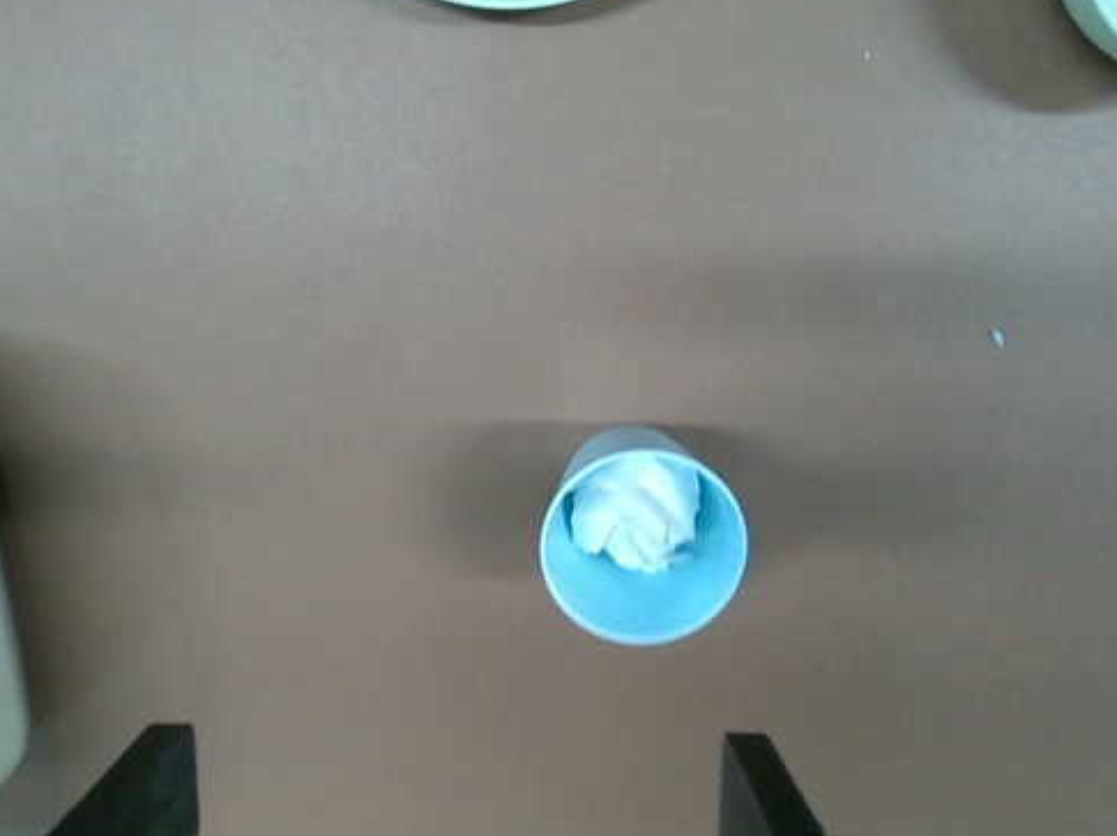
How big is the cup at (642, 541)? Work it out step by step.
True size ≈ 8.1 cm
Opposite edges: (586, 627), (697, 460)
Size in pixels = √((697 - 586)² + (627 - 460)²) = 201 px
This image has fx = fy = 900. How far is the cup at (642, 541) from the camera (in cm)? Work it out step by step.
Depth = focal length · true size / size in pixels = 900 · 8.1 / 201 = 36.3 cm
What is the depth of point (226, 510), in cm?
42.8
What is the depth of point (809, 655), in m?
0.434
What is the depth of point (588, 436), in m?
0.411
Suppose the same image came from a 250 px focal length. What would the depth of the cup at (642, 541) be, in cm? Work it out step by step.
Depth = focal length · true size / size in pixels = 250 · 8.1 / 201 = 10.1 cm
